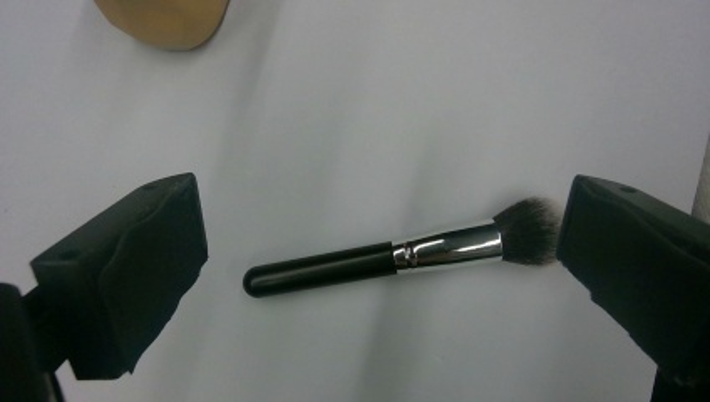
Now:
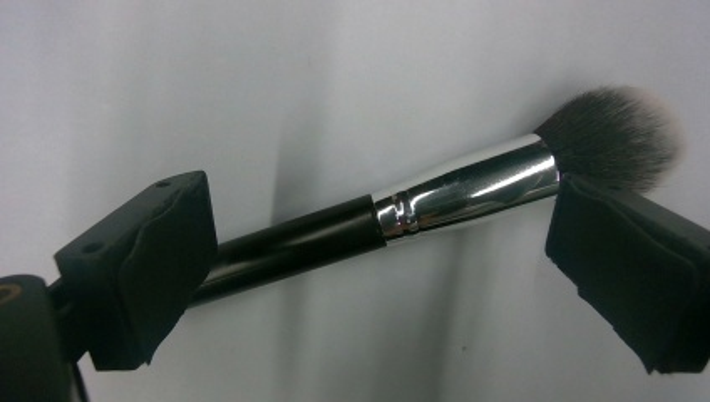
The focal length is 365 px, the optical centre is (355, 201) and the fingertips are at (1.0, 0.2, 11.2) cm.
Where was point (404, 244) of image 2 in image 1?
[409, 279]
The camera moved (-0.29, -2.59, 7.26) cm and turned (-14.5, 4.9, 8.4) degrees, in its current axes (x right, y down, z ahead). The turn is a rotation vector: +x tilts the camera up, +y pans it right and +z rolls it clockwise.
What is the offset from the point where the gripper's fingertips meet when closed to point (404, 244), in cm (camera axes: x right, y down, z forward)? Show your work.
In image 1: (409, 279)
Lens distortion: small
Without the rotation = (409, 279) rotated by (14.5, -4.9, -8.4) degrees = (380, 179)
Disparity in y = 179 - 244 = -65 px
Pixels from centre = 179 - 201 = -22 px
Depth = (focal length * move down - pixels from centre * move ahead) / disparity = (365 * (-2.59) - (-22) * 7.26) / (-65) = (-945.35 - (-159.72)) / (-65) = -785.63 / (-65) = 12.1 cm
Right of the camera = (x - centre x) * depth / focal length = (404 - 355) * 12.1 / 365 = 1.6 cm
Down from the camera = (y - centre y) * depth / focal length = (244 - 201) * 12.1 / 365 = 1.4 cm
Offset = (right, down, depth) - fingertips = (1.6, 1.4, 12.1) - (1.0, 0.2, 11.2) = (0.6, 1.2, 0.9) cm
Between the fingers? maybe
